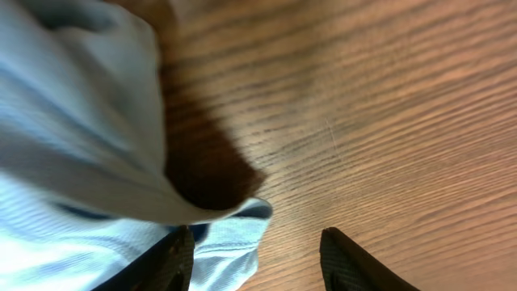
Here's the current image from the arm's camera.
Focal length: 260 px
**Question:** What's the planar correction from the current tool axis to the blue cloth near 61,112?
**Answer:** left by 7.0 cm, up by 4.3 cm

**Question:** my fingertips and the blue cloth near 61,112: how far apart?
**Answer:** 8.4 cm

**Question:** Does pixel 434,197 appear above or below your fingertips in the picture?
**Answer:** above

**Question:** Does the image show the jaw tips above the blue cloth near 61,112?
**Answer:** no

